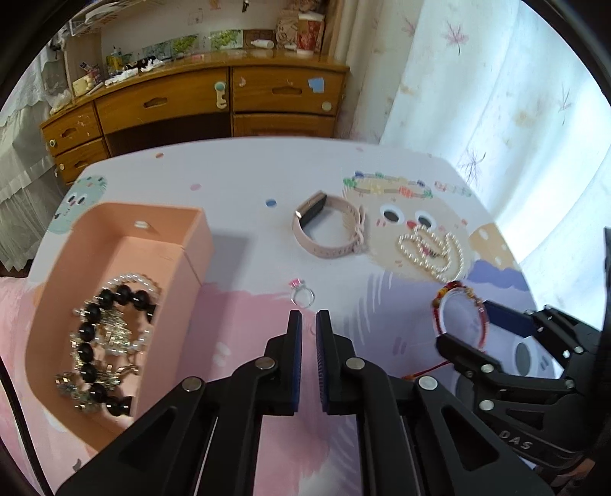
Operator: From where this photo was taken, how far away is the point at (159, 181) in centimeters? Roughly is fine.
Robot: 23 cm.
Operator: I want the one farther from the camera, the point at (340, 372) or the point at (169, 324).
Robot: The point at (169, 324).
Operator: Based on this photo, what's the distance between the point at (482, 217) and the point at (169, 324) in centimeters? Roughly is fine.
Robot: 39 cm.
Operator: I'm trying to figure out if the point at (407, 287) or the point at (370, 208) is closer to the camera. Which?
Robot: The point at (407, 287).
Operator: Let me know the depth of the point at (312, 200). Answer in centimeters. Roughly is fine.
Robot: 20 cm.
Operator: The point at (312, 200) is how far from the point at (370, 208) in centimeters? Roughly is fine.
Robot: 8 cm.
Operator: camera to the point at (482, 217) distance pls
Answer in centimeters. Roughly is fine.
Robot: 27 cm.
